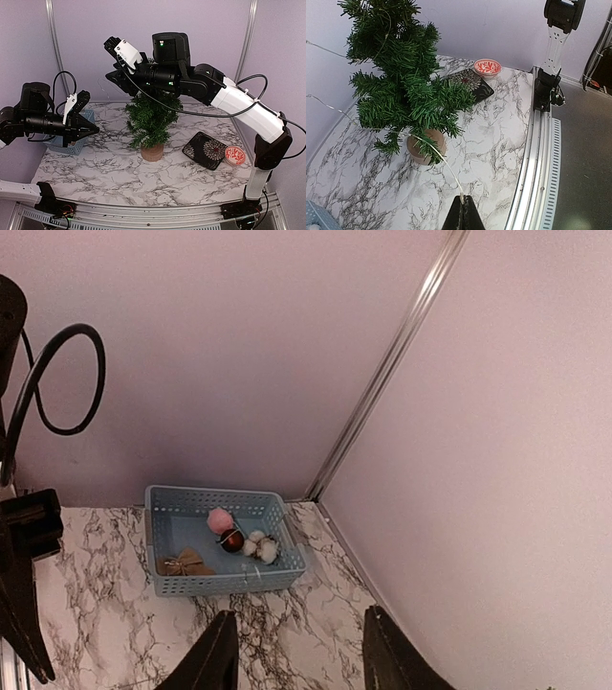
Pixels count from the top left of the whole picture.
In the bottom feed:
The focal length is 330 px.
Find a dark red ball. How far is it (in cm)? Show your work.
Position in the image: (232, 539)
Edges: (221, 548), (242, 535)
Span in pixels = √((242 − 221)² + (548 − 535)²) = 25 px
True span ≈ 5.0 cm
Distance from the camera = focal length × true span ÷ span in pixels = 330 × 5.0 ÷ 25 = 66.0 cm
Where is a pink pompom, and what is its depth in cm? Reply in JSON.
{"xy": [221, 520], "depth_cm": 66.0}
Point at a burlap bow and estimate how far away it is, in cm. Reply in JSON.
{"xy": [185, 563], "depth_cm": 57.1}
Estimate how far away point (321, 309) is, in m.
0.595
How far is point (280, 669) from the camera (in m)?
0.487
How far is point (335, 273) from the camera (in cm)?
55.5
